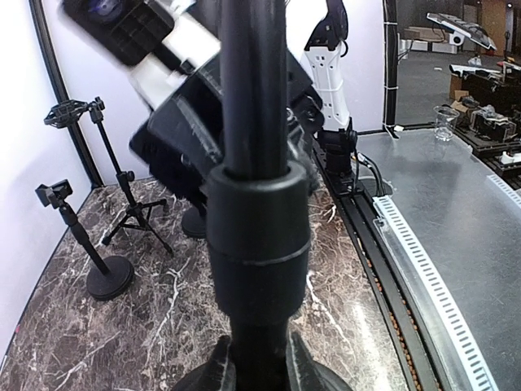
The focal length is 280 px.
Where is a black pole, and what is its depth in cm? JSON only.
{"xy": [254, 76], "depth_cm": 4.5}
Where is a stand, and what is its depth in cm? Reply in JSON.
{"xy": [66, 113], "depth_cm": 42.8}
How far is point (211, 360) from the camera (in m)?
0.07
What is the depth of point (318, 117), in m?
0.15
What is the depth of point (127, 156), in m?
0.87
